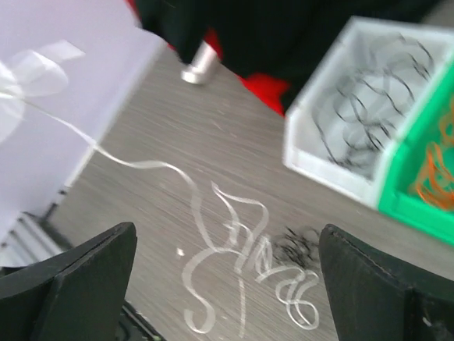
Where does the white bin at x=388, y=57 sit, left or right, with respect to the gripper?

right

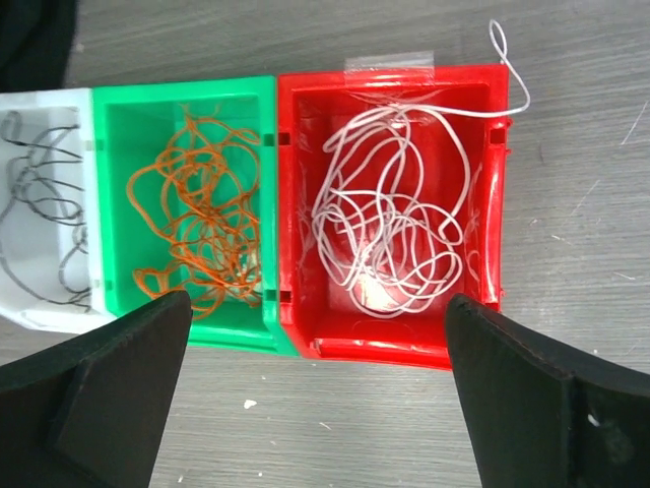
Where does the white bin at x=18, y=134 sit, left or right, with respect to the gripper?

left

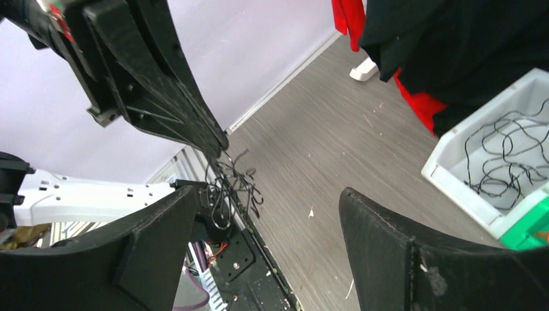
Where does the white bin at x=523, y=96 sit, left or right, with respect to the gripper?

right

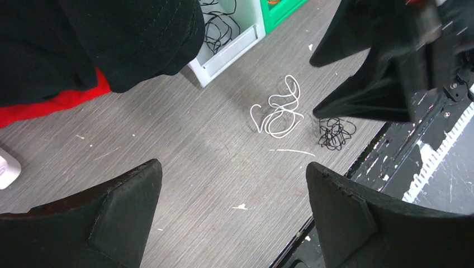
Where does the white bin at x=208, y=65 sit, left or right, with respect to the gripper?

left

